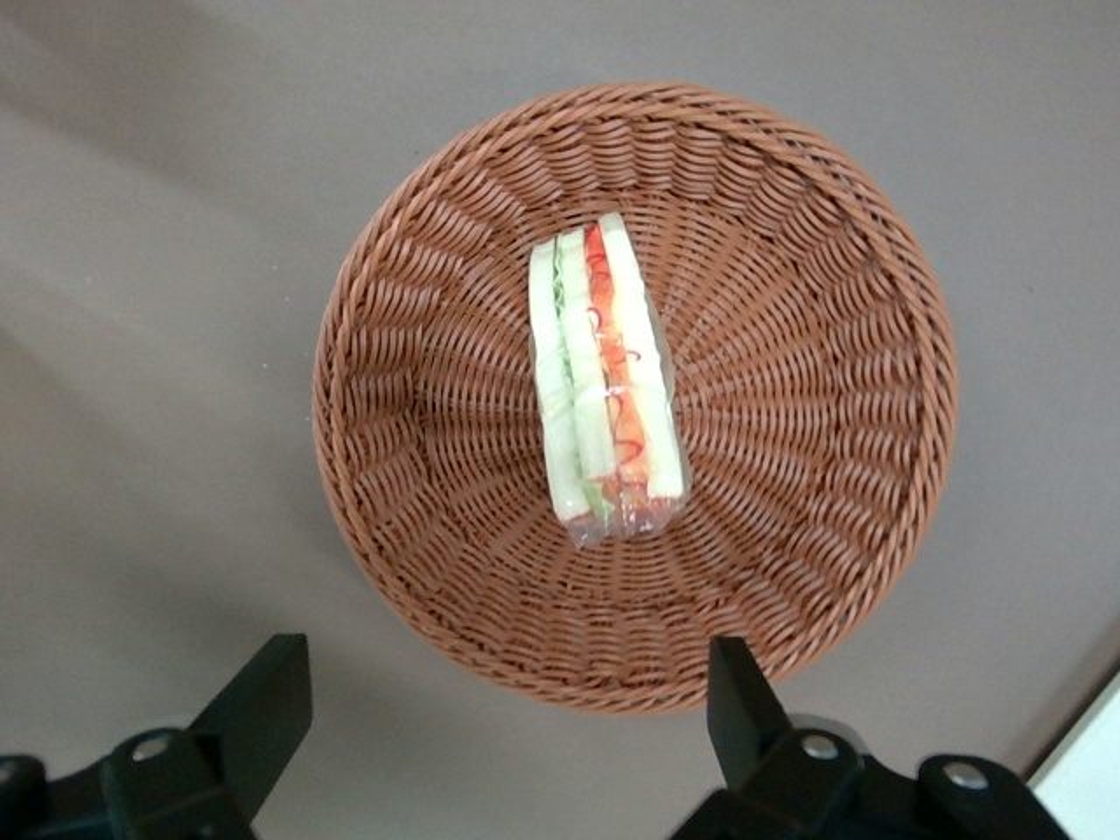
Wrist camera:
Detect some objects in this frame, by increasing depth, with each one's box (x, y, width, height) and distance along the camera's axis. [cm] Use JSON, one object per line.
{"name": "wrapped sandwich", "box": [528, 214, 160, 332], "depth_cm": 24.0}
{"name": "brown wicker basket", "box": [313, 84, 643, 628], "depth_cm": 33.7}

